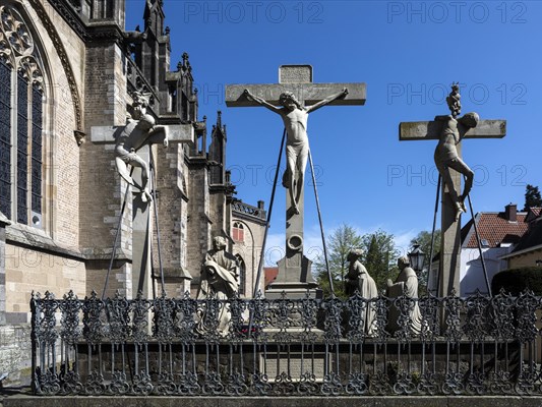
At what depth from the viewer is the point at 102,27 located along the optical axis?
17126mm

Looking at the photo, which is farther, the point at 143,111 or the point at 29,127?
the point at 29,127

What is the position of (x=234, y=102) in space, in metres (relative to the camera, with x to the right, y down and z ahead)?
(-0.63, -1.73, 9.42)

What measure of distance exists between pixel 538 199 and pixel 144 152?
6322 centimetres

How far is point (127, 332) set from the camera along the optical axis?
23.7ft

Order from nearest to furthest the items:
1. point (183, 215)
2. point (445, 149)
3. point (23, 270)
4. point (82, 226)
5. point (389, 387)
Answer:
point (389, 387) < point (445, 149) < point (23, 270) < point (82, 226) < point (183, 215)

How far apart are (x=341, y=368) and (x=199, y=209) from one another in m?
24.1

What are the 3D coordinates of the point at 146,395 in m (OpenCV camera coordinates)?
(-1.55, 2.40, 6.90)

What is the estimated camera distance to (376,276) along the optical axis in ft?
105

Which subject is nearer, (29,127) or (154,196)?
(154,196)

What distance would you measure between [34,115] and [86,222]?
357cm

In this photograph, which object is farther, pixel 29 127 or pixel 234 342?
pixel 29 127

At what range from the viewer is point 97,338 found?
721 cm

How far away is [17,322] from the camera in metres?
13.0

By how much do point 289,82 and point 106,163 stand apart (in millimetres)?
9235

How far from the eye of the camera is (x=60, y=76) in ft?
52.9

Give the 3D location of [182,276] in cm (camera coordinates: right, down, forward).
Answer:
(-392, 322, 2444)

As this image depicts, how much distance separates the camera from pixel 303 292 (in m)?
8.68

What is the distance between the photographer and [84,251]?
54.6 ft

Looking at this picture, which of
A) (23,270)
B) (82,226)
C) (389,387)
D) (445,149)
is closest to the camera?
(389,387)

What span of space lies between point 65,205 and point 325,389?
461 inches

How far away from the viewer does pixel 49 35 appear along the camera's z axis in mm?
15547

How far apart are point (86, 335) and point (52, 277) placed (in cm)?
805
